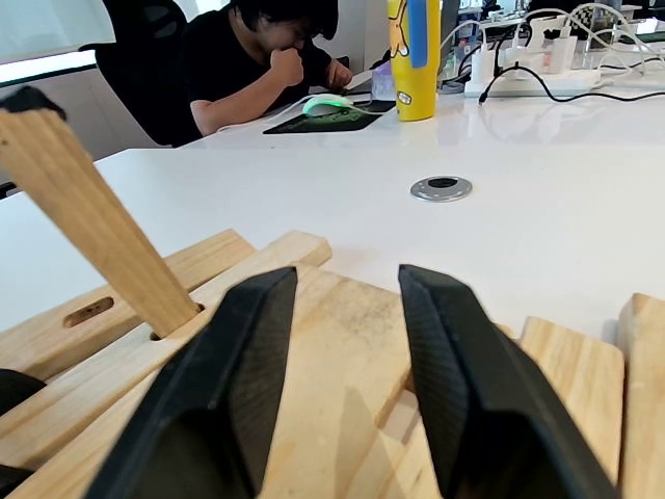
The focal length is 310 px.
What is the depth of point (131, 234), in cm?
14.7
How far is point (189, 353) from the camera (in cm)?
6.2
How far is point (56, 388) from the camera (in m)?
0.155
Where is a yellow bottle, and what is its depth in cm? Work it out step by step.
Position in the image: (414, 20)
Edge pixels: (391, 60), (439, 60)
Apparent span = 439 - 391 = 48 px
True span ~ 7.8 cm
Depth = focal length * true span / apparent span = 310 * 7.8 / 48 = 50.4 cm
